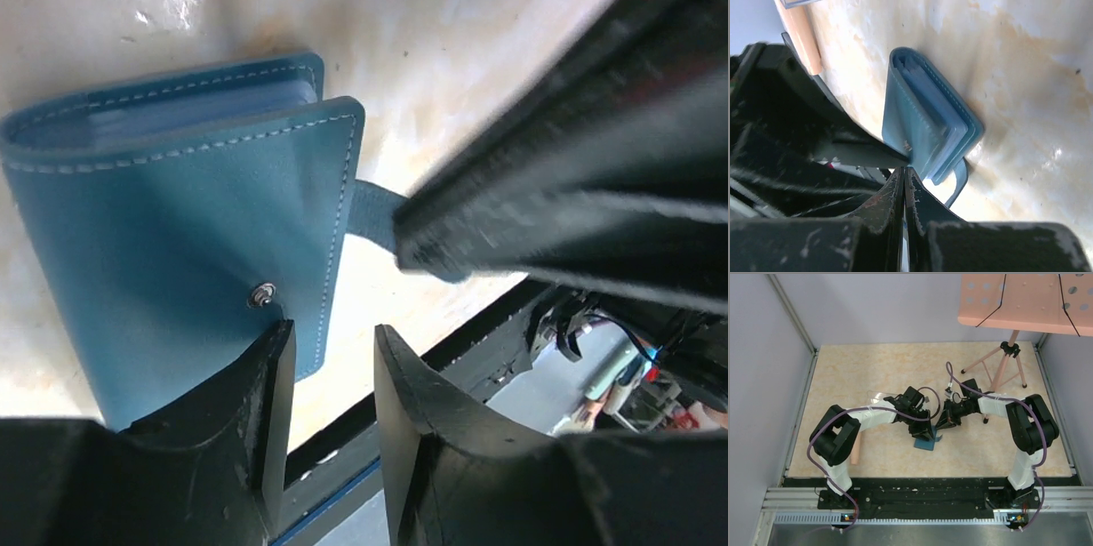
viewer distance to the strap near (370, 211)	145 mm.
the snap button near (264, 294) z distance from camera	133 mm.
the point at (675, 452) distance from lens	34 mm.
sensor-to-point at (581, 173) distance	91 mm.
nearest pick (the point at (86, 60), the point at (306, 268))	The point at (86, 60).
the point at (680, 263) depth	107 mm.
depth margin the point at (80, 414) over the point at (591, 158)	61 mm.
